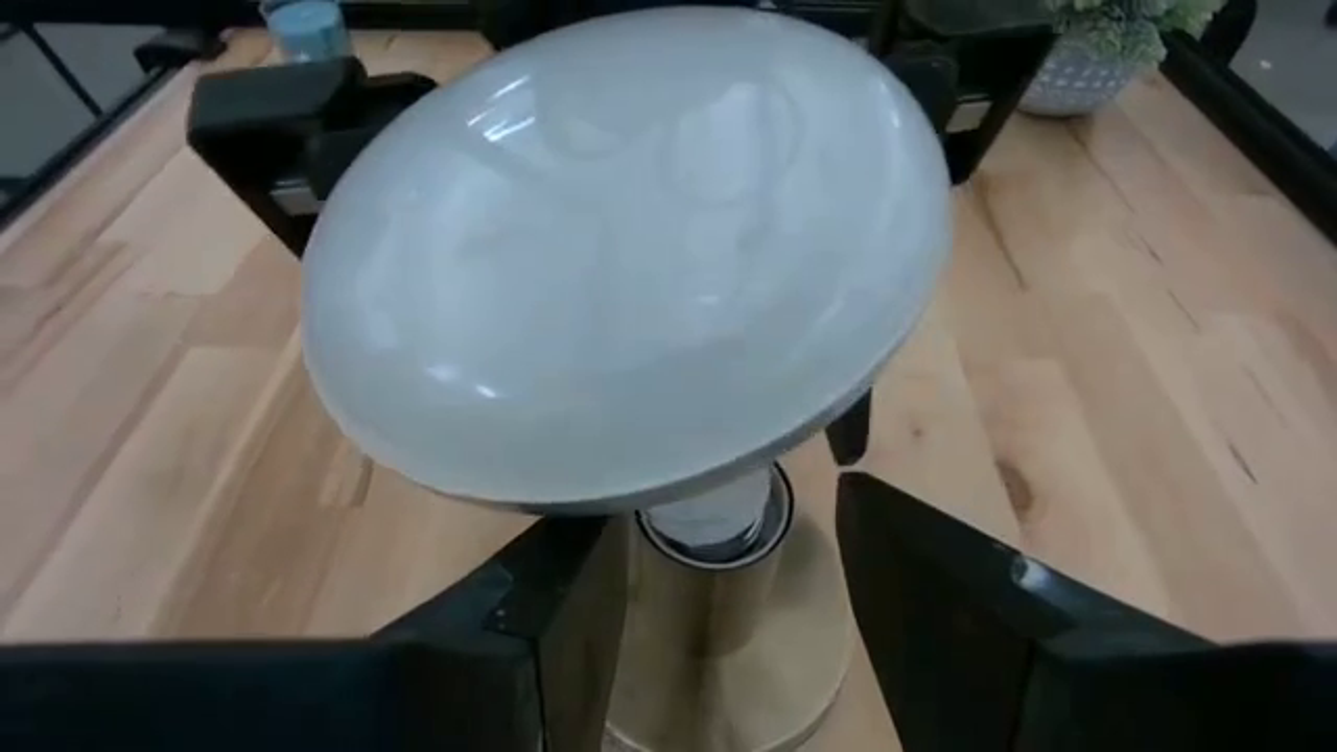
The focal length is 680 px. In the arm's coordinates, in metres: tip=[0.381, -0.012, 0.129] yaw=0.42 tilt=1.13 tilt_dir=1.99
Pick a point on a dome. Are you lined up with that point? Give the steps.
Dome: at (629, 247)
Where the gripper would land if lowered straight down: (736, 497)
Gap right in the image ≈ -0.016 m
Gap up in the image ≈ 0.011 m
Image right, in the arm's axes = (cos(yaw), sin(yaw)) = (cos(0.42), sin(0.42)) = (0.913, 0.408)
Image up, in the arm's axes = (-sin(yaw), cos(yaw)) = (-0.408, 0.913)
Move = gap right × image right + gap up × image up = -0.016 × (0.913, 0.408) + 0.011 × (-0.408, 0.913) = (-0.019, 0.004) m
Goal = tip + move = (0.381, -0.012) + (-0.019, 0.004) = (0.362, -0.008) m
Distance to move = √((-0.019)² + 0.004²) = 0.019 m
Lined up (within 0.02 m)? 0.019 < 0.02, so yes
